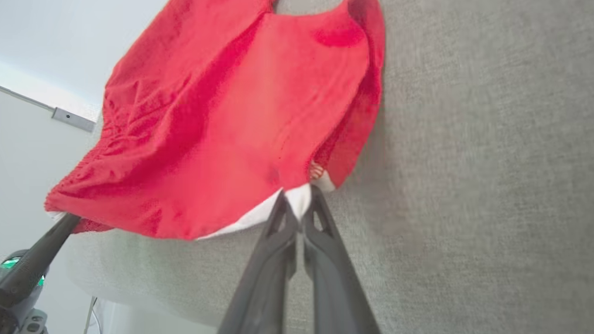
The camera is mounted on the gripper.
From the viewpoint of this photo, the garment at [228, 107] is 10in away.
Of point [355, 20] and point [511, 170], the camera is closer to point [511, 170].
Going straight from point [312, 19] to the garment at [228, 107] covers 4in.
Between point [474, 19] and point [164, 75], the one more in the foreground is point [474, 19].
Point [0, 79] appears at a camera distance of 38in.
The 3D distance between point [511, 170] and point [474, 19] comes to 3in.
